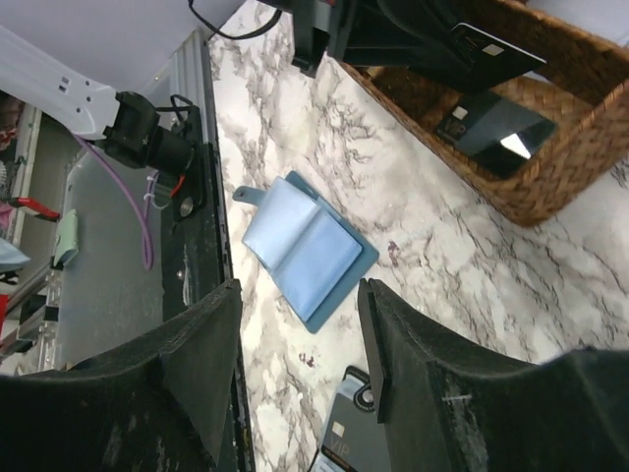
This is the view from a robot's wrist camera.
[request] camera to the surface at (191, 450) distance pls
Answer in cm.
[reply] The camera is 8.9 cm from the surface at (191, 450).
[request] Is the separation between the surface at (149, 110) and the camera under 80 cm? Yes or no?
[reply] yes
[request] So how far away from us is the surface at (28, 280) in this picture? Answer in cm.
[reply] Depth: 90.3 cm.
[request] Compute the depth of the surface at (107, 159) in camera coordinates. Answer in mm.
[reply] About 834 mm.
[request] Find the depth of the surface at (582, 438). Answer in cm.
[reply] It's roughly 3.2 cm from the lens.
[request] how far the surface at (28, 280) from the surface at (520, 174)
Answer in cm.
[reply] Estimated: 106.3 cm.
